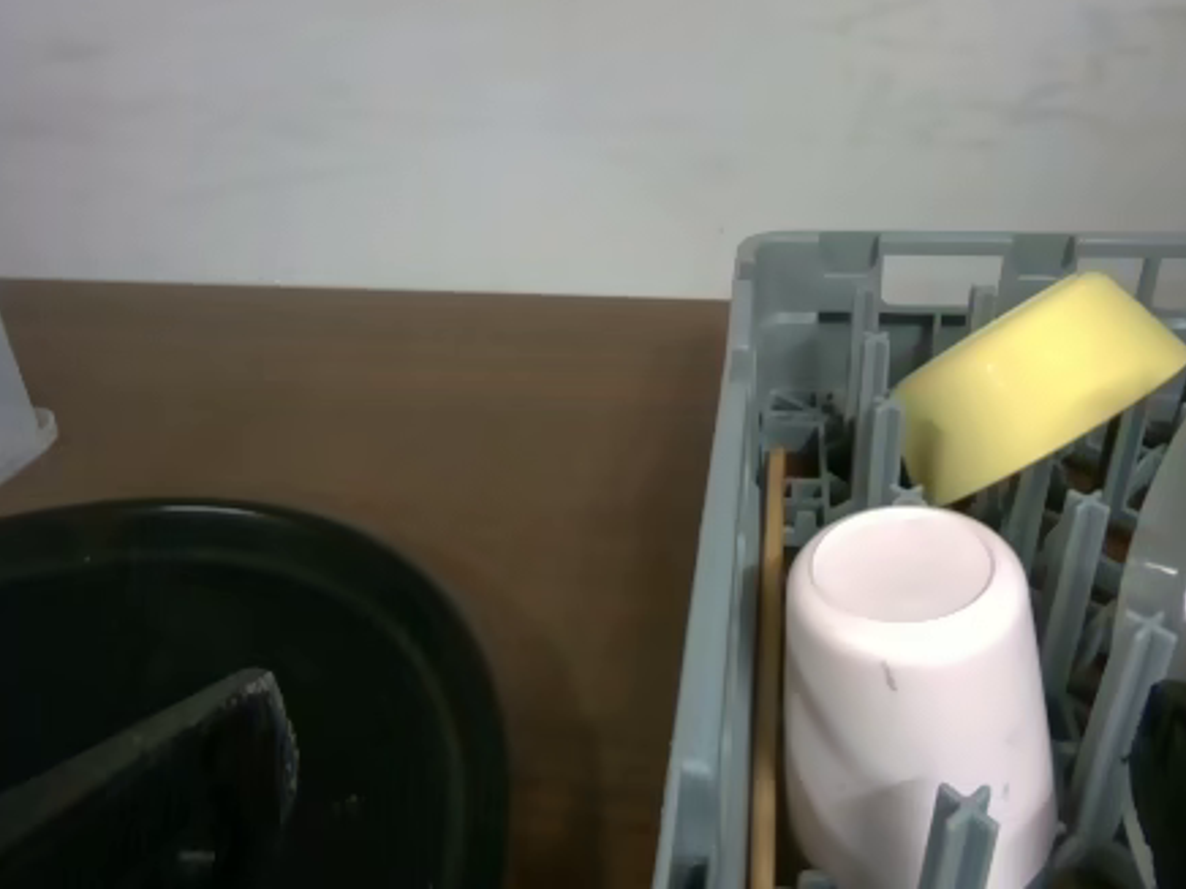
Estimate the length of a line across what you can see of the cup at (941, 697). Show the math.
True size: about 6.4 cm
Opposite edges: (784, 697), (1040, 697)
Size in the image = 1040 - 784 = 256 px
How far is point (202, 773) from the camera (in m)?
0.079
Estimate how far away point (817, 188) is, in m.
0.590
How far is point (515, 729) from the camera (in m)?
0.306
